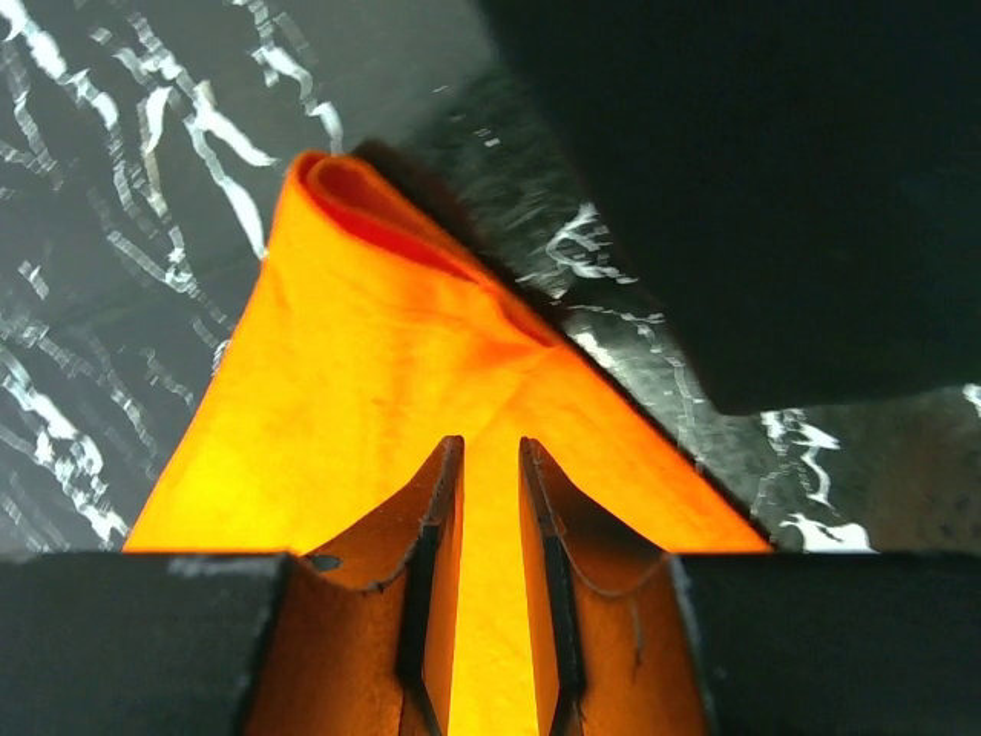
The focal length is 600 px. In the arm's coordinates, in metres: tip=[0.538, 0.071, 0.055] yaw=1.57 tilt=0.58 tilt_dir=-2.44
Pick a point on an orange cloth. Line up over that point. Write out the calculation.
Orange cloth: at (379, 345)
Where the gripper would land: (540, 387)
Gap right in the picture ≈ -0.047 m
Gap up in the picture ≈ 0.011 m
Picture right, in the arm's axes = (cos(yaw), sin(yaw)) = (cos(1.57), sin(1.57)) = (0.001, 1.000)
Picture up, in the arm's axes = (-sin(yaw), cos(yaw)) = (-1.000, 0.001)
Move = gap right × picture right + gap up × picture up = -0.047 × (0.001, 1.000) + 0.011 × (-1.000, 0.001) = (-0.011, -0.047) m
Target = tip + move = (0.538, 0.071) + (-0.011, -0.047) = (0.527, 0.024) m
Length of the move = √((-0.011)² + (-0.047)²) = 0.048 m
Already lined up (within 0.02 m)? 0.048 ≥ 0.02, so no
